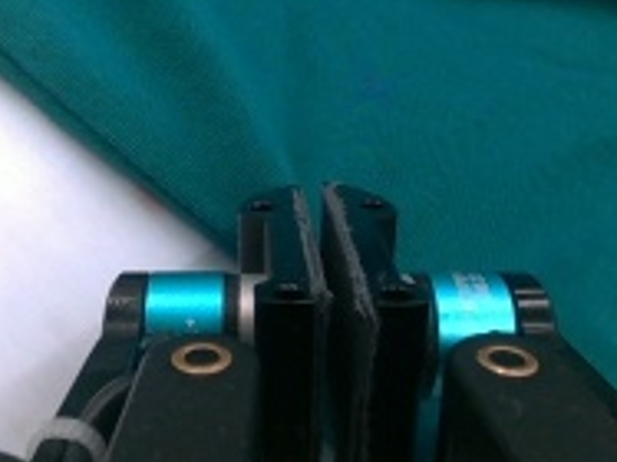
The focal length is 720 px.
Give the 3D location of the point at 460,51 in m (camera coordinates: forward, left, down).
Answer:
(0.134, -0.027, -0.033)

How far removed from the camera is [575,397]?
0.225ft

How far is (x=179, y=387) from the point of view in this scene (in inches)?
2.65

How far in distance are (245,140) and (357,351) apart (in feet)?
0.14

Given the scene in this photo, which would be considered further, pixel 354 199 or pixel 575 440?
pixel 354 199

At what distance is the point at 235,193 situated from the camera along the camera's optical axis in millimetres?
104

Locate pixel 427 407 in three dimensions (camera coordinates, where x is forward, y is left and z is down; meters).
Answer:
(0.083, -0.013, 0.020)

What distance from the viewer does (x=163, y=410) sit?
0.210 ft

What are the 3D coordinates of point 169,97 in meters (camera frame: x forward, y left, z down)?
(0.113, 0.022, -0.021)

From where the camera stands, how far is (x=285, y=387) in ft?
0.27

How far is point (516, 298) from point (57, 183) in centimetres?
7.6

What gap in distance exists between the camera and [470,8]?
0.14 metres

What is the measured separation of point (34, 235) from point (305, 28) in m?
0.06

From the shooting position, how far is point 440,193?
0.366 ft

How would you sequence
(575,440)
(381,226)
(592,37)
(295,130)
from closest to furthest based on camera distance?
(575,440), (381,226), (295,130), (592,37)

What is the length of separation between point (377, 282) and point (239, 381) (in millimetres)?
21

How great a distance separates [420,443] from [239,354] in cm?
2.6

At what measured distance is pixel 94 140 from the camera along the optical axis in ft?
0.36

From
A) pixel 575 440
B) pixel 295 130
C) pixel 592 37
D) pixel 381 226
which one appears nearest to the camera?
pixel 575 440

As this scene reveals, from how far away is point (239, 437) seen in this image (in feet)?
0.20

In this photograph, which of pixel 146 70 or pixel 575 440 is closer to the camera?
pixel 575 440

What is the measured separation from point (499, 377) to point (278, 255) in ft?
0.10

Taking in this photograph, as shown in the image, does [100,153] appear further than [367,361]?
Yes
